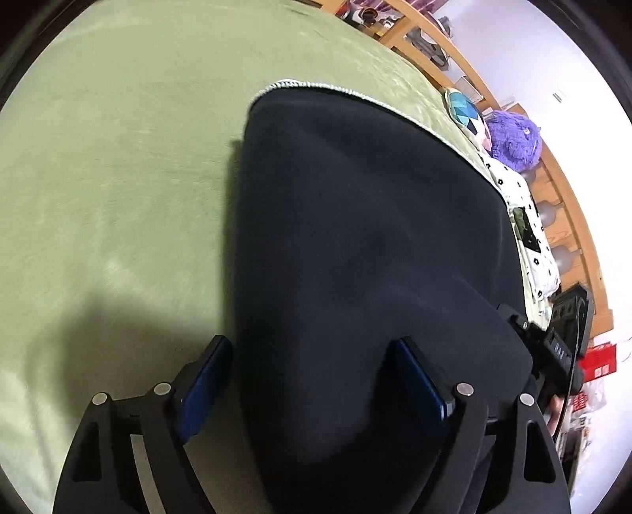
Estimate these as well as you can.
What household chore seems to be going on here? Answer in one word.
Folding
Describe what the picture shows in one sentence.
A piece of black fabric with a pale stitched edge lies on a light green bedspread in front of black gripper fingers, with a wooden headboard and pillows in the background.
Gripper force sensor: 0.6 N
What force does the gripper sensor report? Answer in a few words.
0.6 N
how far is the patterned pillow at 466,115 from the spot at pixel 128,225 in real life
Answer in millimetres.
roughly 1121 mm
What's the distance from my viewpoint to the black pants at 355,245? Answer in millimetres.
Estimated at 110 mm.
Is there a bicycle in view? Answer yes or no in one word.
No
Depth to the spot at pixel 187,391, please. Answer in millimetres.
Around 64 mm.
